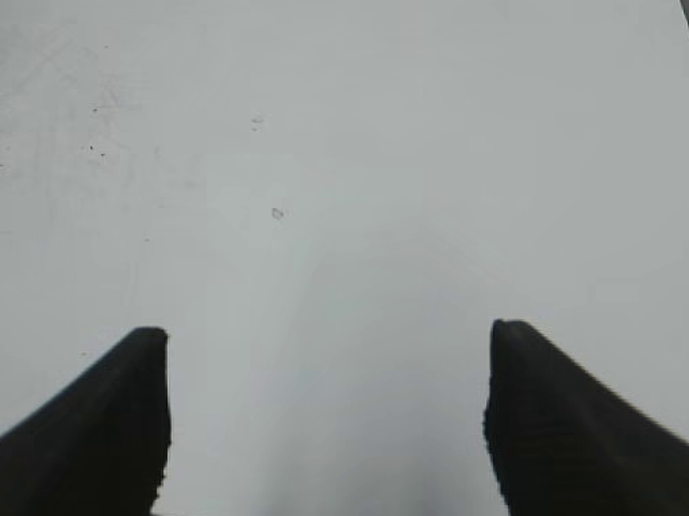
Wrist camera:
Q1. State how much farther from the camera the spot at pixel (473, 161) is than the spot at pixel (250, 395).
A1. 4 in.

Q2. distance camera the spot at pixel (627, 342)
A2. 15 in.

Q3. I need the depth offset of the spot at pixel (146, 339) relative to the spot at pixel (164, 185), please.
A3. -12 in.

